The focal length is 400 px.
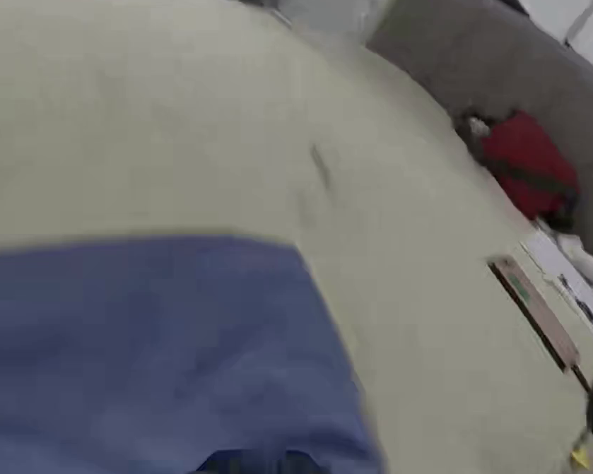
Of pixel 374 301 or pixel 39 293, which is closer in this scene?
pixel 39 293

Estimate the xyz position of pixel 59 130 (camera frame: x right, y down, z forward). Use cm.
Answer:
(-17.2, -8.3, 25.6)

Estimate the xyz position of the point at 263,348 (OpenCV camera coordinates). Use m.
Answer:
(-0.017, 0.058, 0.204)

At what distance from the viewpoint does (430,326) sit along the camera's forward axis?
30.7 cm

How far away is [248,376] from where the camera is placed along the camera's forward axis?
188mm

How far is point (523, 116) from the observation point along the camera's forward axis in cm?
78.2

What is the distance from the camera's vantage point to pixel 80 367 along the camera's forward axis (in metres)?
0.137

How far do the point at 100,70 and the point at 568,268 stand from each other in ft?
2.558

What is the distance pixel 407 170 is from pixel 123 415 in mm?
475

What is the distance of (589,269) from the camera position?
669mm

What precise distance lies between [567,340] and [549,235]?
35.5 centimetres

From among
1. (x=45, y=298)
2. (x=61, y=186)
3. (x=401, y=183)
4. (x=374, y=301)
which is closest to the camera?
(x=45, y=298)

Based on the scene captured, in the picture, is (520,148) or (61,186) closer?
(61,186)

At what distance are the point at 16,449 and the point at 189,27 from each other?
0.621m

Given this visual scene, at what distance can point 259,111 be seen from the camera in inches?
16.97

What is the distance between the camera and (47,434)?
11.2cm

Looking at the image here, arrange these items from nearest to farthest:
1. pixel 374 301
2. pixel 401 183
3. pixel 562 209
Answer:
pixel 374 301 < pixel 401 183 < pixel 562 209

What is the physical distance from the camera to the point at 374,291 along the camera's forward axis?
0.986 ft

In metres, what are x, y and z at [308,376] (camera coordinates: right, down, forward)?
(0.007, 0.074, 0.203)

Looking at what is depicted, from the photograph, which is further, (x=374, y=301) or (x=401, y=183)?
(x=401, y=183)

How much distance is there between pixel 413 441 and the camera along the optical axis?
215mm

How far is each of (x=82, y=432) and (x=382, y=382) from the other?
178 mm

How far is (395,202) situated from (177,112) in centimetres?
24.4
